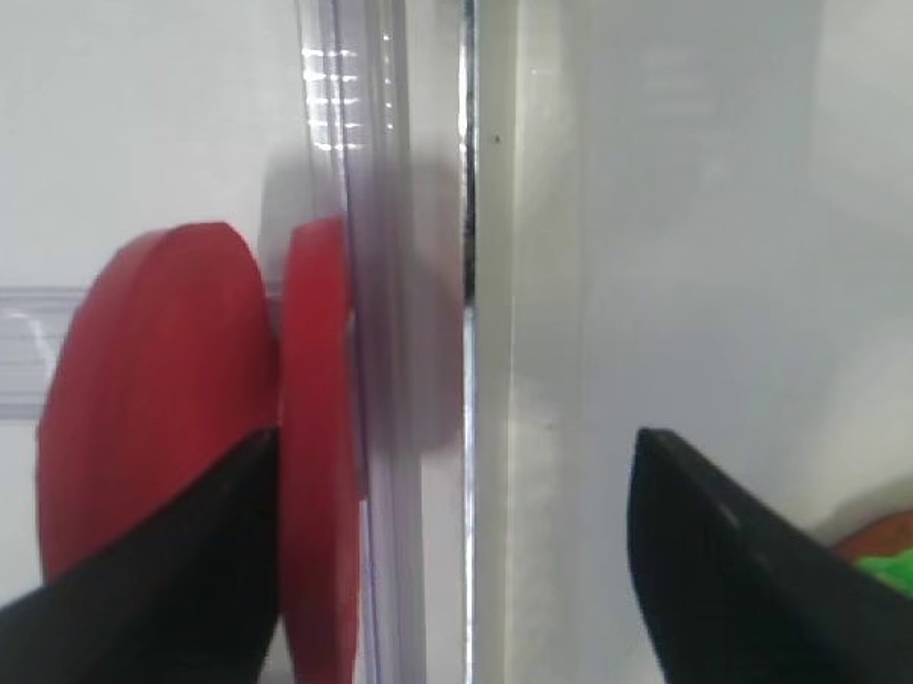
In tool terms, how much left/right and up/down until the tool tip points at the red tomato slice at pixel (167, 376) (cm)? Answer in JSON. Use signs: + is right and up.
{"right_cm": -4.7, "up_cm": 1.4}
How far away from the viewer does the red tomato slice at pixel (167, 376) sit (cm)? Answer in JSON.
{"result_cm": 11.7}
